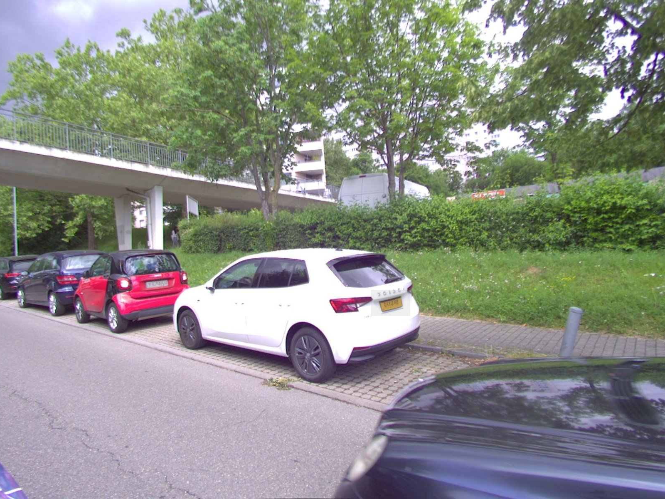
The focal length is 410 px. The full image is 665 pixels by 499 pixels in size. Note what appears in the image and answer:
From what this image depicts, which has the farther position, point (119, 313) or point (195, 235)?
point (195, 235)

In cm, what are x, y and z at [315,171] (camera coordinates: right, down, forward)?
(-244, -1077, 5876)

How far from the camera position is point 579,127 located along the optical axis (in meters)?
4.19

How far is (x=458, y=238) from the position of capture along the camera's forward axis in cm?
1112

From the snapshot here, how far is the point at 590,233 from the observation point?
9608mm

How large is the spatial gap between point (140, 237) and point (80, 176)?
2339 cm

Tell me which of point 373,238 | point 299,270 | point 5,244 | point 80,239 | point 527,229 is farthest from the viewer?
point 80,239

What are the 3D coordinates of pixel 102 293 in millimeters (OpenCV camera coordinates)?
(-4575, 853, 7970)

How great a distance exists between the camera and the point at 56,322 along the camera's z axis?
911 cm

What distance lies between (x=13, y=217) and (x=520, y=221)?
113ft

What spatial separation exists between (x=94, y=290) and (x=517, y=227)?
9664 mm

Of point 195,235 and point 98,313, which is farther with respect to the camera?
point 195,235

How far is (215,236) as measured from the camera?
52.6 feet

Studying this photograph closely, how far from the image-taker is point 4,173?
17807mm

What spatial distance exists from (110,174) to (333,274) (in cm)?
1852

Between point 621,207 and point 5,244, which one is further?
point 5,244

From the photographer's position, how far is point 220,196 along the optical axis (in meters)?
25.9

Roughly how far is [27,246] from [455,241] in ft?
126

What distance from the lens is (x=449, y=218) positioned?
36.5ft

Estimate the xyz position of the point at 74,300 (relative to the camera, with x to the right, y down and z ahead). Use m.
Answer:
(-5.83, 1.13, 9.04)

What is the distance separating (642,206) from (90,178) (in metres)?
20.5

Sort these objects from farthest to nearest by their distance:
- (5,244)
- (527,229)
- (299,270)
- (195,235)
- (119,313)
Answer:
1. (5,244)
2. (195,235)
3. (527,229)
4. (119,313)
5. (299,270)

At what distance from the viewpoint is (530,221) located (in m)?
10.2
